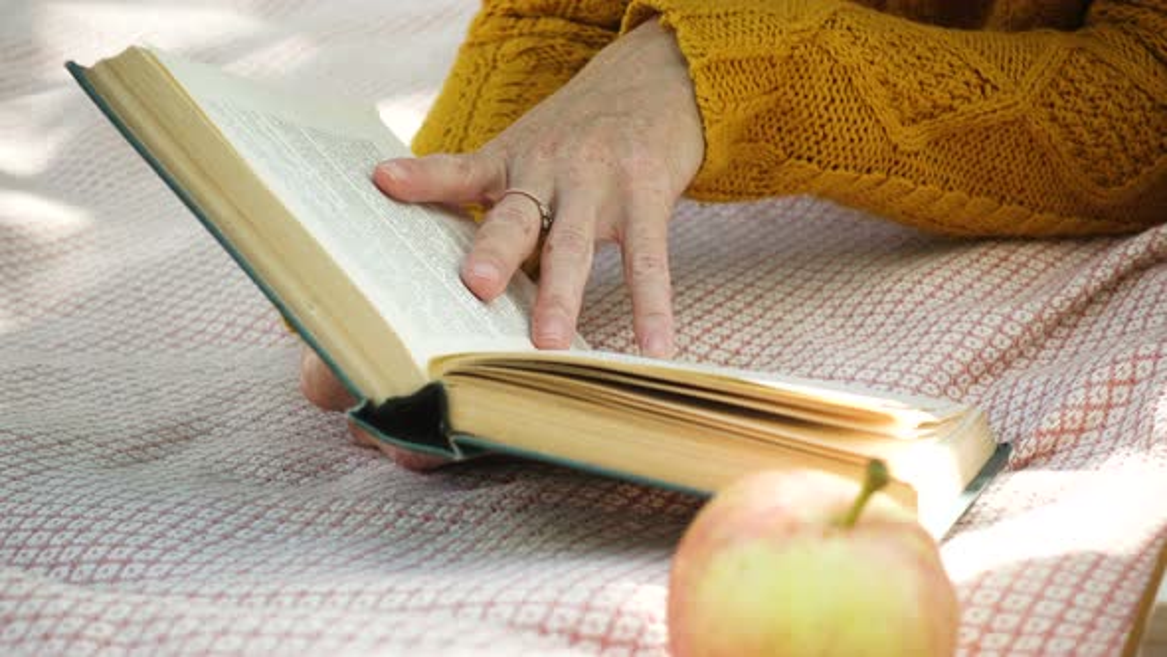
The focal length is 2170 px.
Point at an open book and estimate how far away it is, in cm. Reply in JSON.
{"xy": [481, 349], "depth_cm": 65.1}
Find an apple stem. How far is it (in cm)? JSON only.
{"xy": [867, 491], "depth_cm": 54.1}
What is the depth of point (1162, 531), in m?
0.62
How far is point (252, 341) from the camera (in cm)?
94.1
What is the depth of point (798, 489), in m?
0.56
